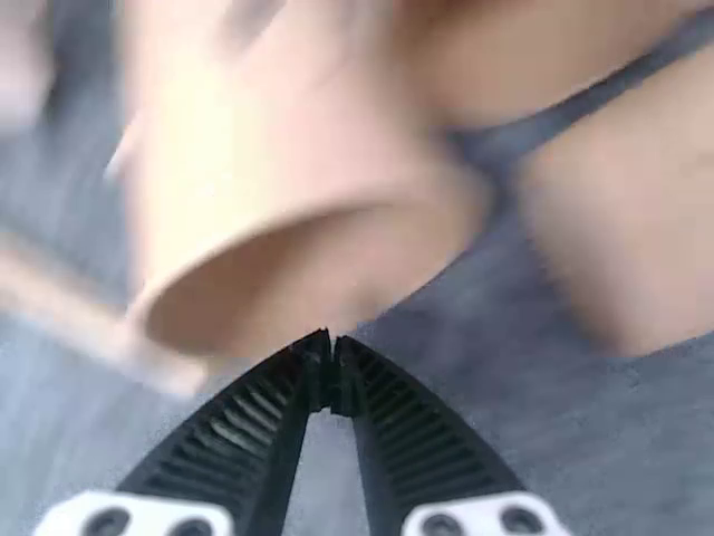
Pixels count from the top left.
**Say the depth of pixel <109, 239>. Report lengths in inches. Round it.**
7 in

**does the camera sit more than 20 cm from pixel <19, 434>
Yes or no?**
no

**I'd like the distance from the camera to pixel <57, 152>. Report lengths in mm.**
182 mm

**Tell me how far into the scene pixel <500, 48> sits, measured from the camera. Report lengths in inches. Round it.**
6 in

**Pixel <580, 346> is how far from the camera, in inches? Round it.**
6 in

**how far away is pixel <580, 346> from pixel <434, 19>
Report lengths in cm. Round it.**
11 cm

